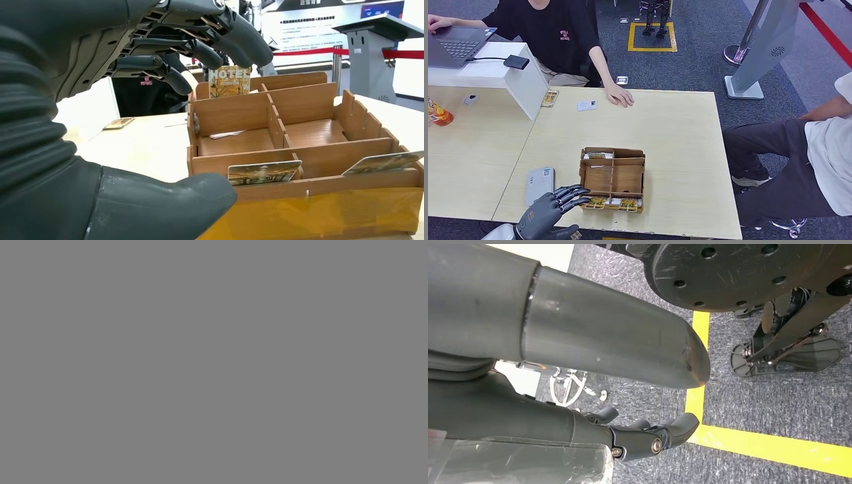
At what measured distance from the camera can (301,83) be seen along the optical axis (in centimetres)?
31.6

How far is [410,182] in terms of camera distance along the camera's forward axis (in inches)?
7.25

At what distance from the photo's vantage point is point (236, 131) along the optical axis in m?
0.306

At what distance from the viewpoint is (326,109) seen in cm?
30.6

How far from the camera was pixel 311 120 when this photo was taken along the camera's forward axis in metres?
0.312
